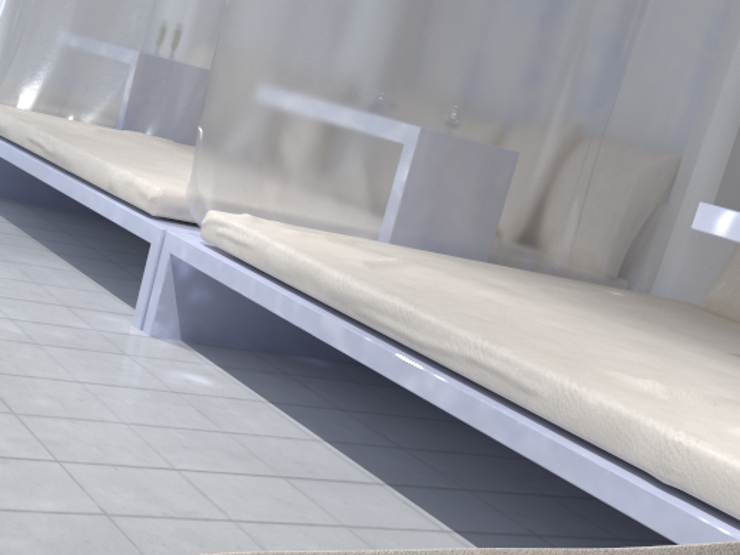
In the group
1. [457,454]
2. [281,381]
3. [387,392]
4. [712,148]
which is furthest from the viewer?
[712,148]

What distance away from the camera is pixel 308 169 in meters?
3.77

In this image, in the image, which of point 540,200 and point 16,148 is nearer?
point 540,200

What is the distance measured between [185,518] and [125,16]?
387 cm

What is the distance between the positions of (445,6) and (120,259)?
1589 mm

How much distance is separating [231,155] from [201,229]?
0.92 ft

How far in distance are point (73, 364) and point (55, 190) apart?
2733 millimetres

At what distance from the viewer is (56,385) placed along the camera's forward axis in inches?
110

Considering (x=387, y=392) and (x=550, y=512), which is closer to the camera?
(x=550, y=512)

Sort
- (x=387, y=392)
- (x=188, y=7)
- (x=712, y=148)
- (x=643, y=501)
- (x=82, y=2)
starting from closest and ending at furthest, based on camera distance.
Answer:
(x=643, y=501) → (x=387, y=392) → (x=712, y=148) → (x=82, y=2) → (x=188, y=7)

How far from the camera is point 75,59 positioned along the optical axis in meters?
5.56

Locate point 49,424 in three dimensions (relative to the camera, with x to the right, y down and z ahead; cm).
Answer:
(-65, 30, 251)

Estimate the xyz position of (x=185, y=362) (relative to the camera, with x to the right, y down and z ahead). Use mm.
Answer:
(-492, 227, 3355)

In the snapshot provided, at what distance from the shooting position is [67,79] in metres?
5.57

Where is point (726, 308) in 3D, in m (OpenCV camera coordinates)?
(1.16, 0.11, 4.29)

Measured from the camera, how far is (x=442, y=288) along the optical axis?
308 centimetres

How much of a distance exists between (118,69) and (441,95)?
221 cm

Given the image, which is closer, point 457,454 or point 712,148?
point 457,454

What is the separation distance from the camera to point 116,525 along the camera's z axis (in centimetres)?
207

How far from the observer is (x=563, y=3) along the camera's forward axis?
4.12 metres

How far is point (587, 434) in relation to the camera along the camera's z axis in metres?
2.21

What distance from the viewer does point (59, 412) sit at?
2.60 metres

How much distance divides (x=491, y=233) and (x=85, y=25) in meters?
2.32
